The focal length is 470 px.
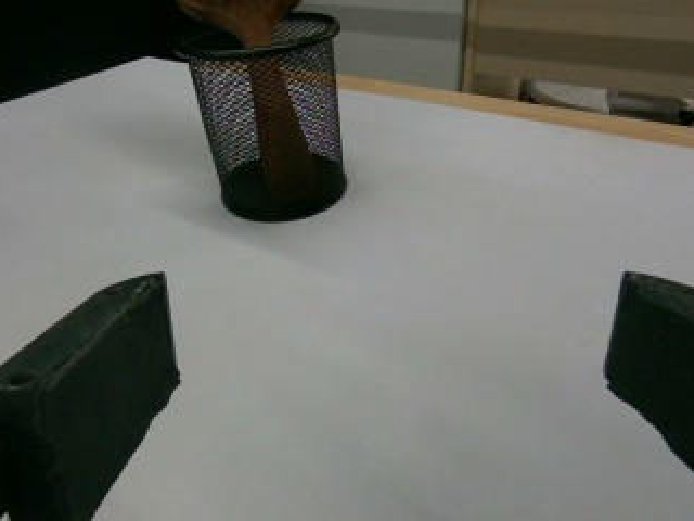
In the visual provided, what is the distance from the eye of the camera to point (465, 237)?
0.854 ft

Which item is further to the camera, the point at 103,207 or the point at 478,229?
the point at 103,207

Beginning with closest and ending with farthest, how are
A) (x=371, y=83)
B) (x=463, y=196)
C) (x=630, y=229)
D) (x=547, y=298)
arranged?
(x=547, y=298) → (x=630, y=229) → (x=463, y=196) → (x=371, y=83)

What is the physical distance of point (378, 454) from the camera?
163 millimetres

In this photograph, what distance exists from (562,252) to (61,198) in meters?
0.32

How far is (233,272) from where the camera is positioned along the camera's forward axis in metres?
0.25

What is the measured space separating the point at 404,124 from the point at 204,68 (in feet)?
0.63

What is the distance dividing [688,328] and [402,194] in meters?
0.23

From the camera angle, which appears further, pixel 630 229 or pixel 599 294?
pixel 630 229

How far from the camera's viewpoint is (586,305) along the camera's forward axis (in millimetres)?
213

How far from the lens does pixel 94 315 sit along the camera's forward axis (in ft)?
0.23

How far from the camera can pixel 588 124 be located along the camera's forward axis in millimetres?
410

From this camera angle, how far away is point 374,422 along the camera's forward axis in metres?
0.17

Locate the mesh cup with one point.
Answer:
(274, 120)

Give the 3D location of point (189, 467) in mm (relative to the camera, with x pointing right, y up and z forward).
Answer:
(-55, -72, 163)

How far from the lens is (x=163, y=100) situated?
1.558ft

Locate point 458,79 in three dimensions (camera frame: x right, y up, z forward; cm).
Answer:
(34.2, 55.3, 143.4)

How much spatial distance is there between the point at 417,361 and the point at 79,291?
0.577ft
